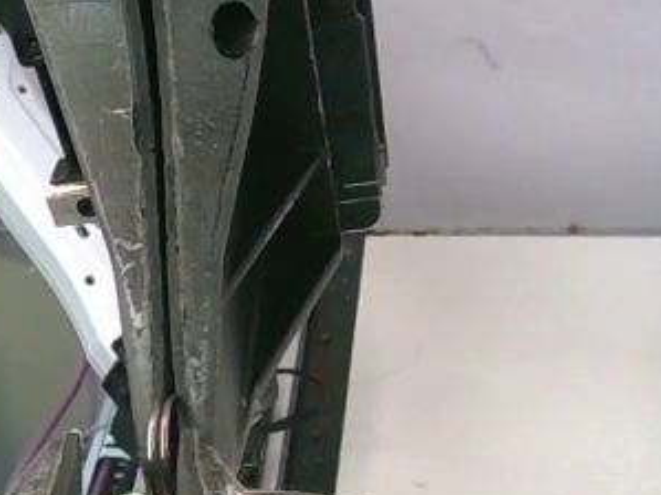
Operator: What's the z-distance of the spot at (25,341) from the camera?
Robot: 0.700m.
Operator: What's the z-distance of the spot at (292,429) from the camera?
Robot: 0.629m.
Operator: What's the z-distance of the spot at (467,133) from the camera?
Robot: 0.778m.
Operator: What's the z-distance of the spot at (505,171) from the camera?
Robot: 0.798m.
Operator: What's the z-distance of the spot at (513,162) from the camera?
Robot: 0.791m.
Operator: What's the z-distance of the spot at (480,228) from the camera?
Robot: 0.836m.
